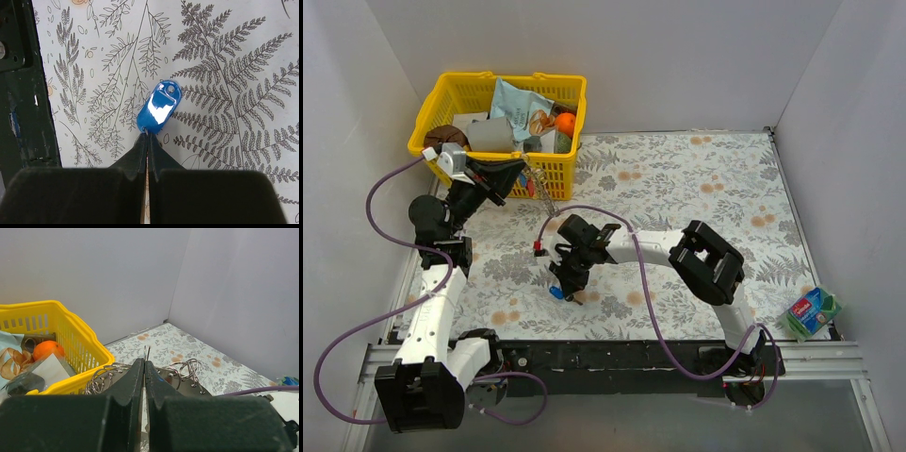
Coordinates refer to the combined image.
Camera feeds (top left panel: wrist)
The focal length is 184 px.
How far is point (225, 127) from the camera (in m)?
0.132
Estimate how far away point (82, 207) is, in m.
0.030
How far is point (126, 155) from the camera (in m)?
0.095
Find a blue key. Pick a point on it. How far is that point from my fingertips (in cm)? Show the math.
Where the fingertips would meet: pixel (147, 137), depth: about 14.9 cm
Blue key: pixel (159, 107), depth: about 14.4 cm
Forward = object depth - fingertip depth = 14.4 - 14.9 = -0.5 cm
Right of the fingertips: about 0.9 cm
Down from the fingertips: about -2.4 cm
Straight-line distance = sqrt(forward^2 + right^2 + down^2) = sqrt((-0.5)^2 + 0.9^2 + (-2.4)^2) = 2.6 cm
